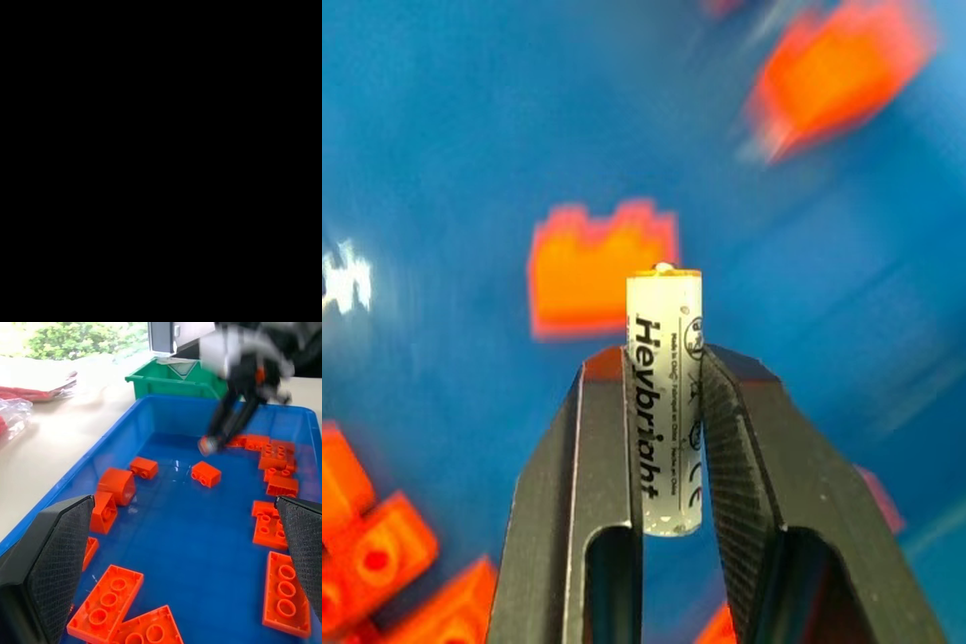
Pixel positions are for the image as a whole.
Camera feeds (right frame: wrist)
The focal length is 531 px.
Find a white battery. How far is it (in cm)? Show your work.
Position in the image: (663, 403)
Edge pixels: (663, 266), (670, 535)
Apparent size = √((670 - 663)² + (535 - 266)²) = 269 px
Real size ≈ 5.1 cm
Distance = focal length × real size / apparent size = 531 × 5.1 / 269 = 10.1 cm
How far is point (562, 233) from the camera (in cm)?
14.8
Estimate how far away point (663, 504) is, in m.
0.098
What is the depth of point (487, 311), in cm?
14.7
